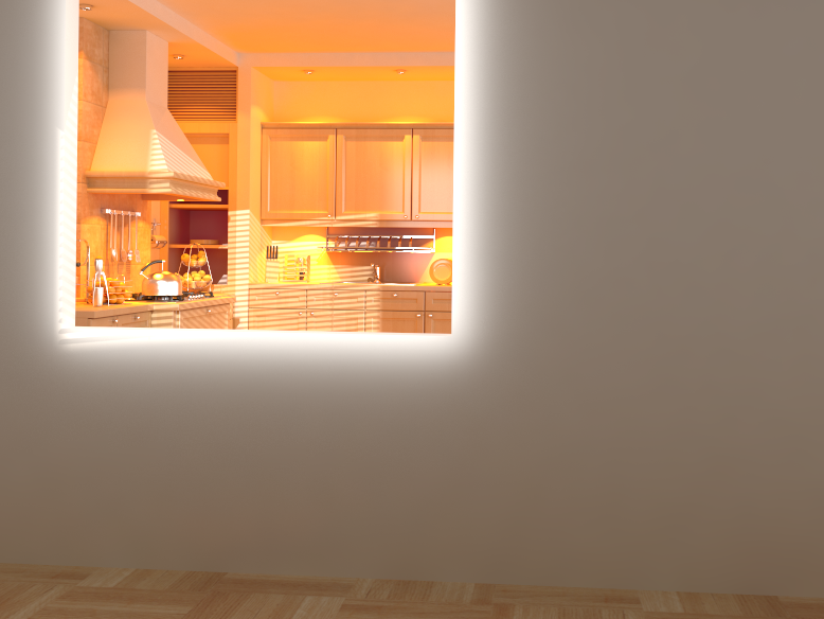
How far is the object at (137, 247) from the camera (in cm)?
634.9
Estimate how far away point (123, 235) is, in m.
6.141
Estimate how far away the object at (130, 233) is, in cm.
624.6
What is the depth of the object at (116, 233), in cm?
604.8
